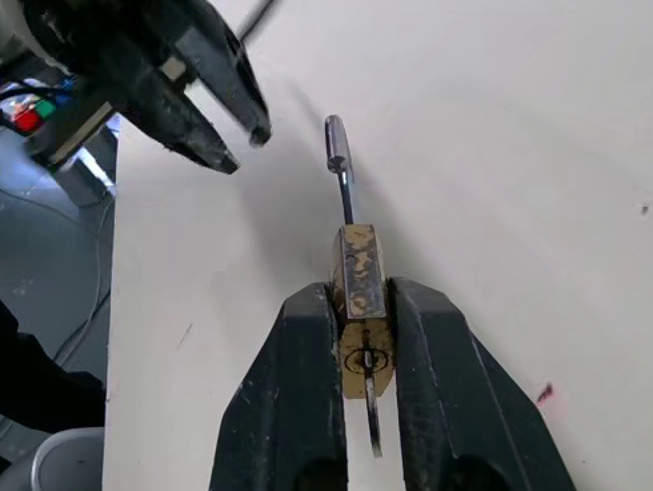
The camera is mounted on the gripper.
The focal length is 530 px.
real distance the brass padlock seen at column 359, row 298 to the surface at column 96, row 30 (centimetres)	11.3
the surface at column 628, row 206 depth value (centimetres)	19.8
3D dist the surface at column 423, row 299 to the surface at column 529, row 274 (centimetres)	12.5
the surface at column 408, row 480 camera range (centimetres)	7.1
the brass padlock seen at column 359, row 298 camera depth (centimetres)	9.2
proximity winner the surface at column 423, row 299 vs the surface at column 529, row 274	surface at column 423, row 299
